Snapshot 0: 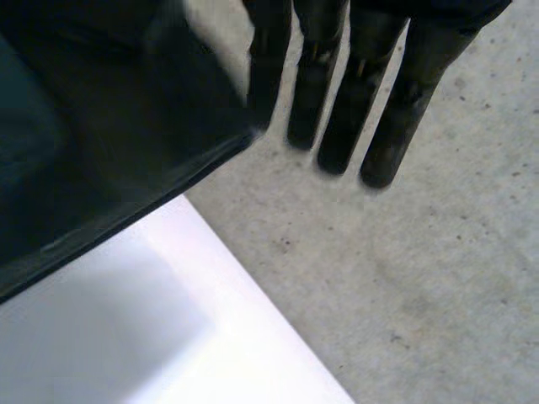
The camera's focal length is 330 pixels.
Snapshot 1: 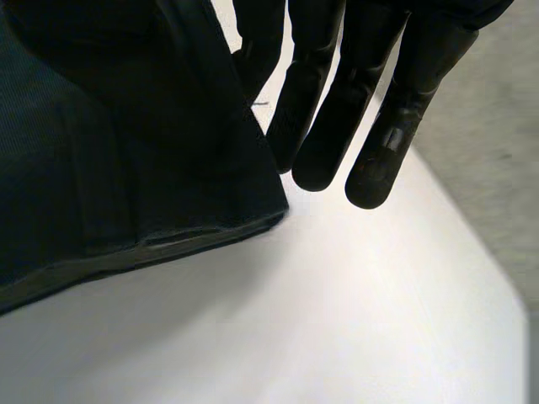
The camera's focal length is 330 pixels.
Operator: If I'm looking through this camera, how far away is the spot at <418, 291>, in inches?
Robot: 15.6in
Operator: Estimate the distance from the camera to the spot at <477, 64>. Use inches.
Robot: 20.2in
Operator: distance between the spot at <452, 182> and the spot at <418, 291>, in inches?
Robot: 10.8in
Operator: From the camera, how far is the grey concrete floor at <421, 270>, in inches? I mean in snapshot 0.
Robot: 17.9in
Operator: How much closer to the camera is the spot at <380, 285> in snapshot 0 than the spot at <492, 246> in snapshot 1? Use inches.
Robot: 4.1in
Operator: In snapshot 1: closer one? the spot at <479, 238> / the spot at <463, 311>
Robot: the spot at <463, 311>
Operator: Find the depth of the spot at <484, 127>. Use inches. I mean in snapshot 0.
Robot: 17.2in
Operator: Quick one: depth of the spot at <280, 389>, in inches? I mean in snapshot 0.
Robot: 13.9in
